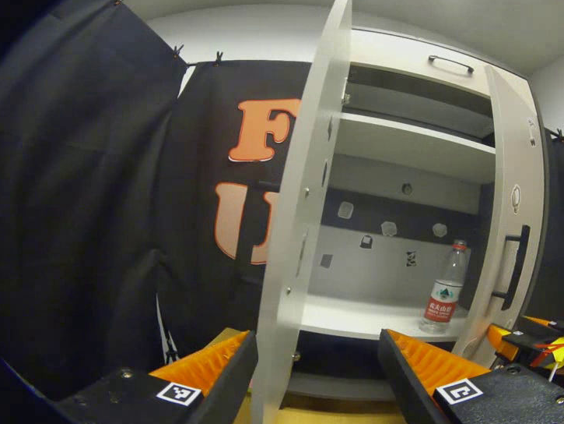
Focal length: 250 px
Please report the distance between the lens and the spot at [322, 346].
The camera is 23.8 inches from the spot at [322, 346].
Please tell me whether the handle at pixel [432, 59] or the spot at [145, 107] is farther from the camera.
I'd go with the spot at [145, 107].
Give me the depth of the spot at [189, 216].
It's roughly 35.4 inches from the lens.
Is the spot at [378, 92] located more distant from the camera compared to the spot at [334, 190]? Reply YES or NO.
NO
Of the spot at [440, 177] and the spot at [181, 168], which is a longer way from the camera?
Farther: the spot at [181, 168]
